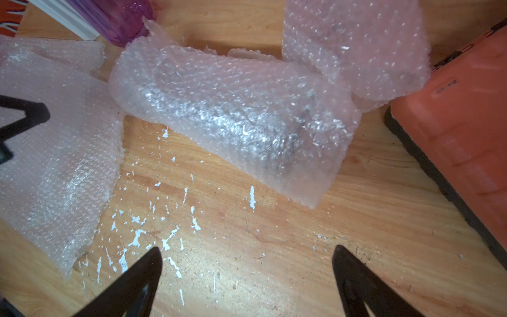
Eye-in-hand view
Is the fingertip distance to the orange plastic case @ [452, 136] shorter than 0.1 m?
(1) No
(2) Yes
(1) No
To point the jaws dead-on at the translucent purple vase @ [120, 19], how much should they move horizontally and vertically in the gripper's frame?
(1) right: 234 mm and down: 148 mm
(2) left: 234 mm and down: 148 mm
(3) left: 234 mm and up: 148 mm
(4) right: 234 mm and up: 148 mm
(3) left: 234 mm and up: 148 mm
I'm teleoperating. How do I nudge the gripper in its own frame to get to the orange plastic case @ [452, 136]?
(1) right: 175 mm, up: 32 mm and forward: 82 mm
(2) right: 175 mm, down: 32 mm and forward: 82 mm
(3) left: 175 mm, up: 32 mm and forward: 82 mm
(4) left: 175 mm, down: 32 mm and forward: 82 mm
(1) right: 175 mm, up: 32 mm and forward: 82 mm
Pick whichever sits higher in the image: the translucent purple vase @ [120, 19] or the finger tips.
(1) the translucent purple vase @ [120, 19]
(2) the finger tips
(1) the translucent purple vase @ [120, 19]
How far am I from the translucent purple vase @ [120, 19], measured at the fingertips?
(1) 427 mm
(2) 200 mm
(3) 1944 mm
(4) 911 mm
(1) 427 mm
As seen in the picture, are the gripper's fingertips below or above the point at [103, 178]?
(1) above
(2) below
(2) below
